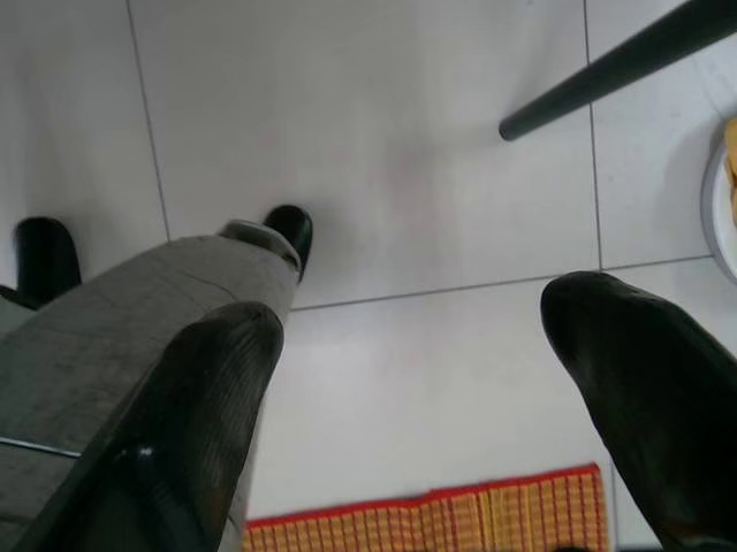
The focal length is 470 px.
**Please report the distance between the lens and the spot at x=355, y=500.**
Its depth is about 25.7 inches.

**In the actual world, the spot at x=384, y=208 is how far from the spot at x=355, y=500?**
Just about 16.2 inches.

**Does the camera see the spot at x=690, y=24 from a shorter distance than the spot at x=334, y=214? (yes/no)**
Yes

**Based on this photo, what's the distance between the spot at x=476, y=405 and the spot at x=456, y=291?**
That's roughly 6.4 inches.

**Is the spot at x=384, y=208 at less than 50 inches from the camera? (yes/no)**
Yes

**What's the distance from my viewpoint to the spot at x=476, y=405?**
25.3 inches.

